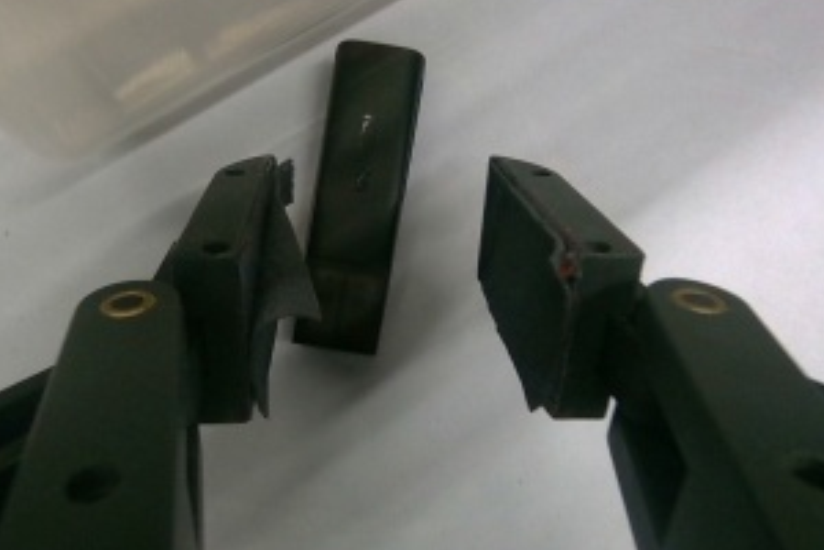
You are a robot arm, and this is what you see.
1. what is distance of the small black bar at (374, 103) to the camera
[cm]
Looking through the camera, the small black bar at (374, 103) is about 11.0 cm away.
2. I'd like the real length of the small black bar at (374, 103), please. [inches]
The object referred to as the small black bar at (374, 103) is roughly 2.3 in long.
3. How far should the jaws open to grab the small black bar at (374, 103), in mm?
Width-wise, the small black bar at (374, 103) comes in at 15 mm.
